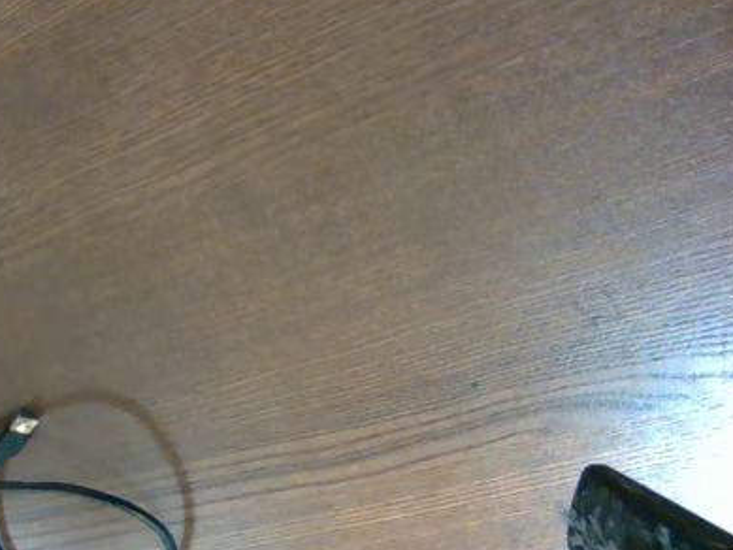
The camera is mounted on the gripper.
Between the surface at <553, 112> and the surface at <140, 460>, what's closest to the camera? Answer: surface at <553, 112>
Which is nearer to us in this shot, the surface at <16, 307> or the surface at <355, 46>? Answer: surface at <355, 46>
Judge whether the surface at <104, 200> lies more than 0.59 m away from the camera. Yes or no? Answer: no
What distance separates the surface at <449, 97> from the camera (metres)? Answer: 0.279
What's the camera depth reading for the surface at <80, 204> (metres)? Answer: 0.302
